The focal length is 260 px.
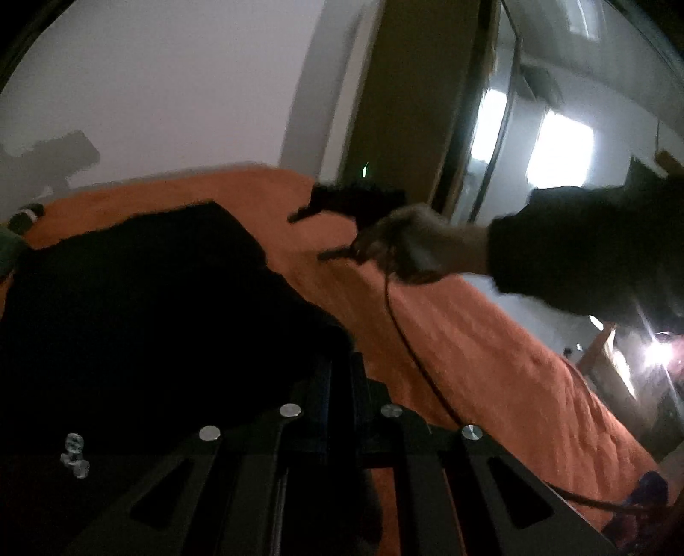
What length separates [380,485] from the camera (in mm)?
197

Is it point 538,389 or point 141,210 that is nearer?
point 538,389

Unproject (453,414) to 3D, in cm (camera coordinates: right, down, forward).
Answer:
(13.6, 15.2, 27.0)

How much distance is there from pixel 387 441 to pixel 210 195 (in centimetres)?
74.2

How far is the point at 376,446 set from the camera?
68mm

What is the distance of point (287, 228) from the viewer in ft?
1.81

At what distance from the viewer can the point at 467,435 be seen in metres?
0.07

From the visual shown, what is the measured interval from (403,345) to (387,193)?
21.4cm

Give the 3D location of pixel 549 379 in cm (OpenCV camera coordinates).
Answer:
(35.1, 15.2, 31.7)

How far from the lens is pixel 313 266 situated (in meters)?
0.46

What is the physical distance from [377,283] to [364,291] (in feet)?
0.13

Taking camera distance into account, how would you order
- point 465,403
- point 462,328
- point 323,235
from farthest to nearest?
1. point 323,235
2. point 462,328
3. point 465,403

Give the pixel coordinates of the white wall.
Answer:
[170, 85]

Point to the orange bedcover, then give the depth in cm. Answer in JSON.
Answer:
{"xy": [492, 342], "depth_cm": 38.0}

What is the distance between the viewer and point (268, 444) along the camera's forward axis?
0.06 metres

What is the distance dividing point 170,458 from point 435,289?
1.570 ft

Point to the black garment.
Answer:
(141, 307)

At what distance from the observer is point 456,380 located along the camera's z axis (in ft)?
1.03

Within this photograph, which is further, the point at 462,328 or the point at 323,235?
the point at 323,235

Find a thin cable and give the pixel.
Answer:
(410, 351)

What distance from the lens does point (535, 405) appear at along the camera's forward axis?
0.28m
